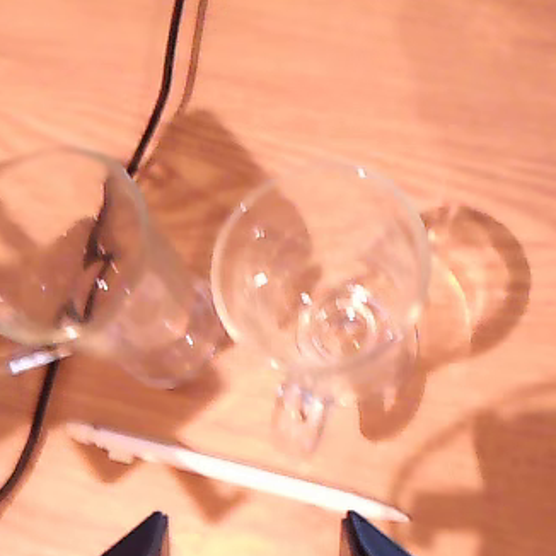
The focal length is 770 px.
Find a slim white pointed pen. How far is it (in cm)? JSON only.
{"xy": [121, 445], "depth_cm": 33.8}
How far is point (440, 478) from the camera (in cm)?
31.1
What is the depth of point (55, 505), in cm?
34.3
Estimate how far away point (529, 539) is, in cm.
30.0
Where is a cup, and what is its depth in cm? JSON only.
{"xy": [65, 266], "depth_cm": 36.0}
